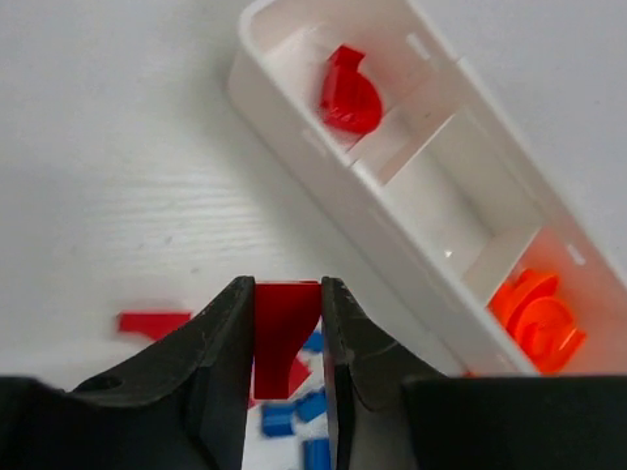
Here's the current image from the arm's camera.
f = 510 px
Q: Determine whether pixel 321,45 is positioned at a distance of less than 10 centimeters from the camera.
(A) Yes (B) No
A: B
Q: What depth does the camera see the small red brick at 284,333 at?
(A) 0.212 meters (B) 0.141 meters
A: B
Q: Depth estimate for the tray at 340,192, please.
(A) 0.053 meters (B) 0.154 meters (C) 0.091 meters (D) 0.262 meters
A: D
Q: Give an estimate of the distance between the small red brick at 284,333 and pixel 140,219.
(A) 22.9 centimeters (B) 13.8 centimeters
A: B
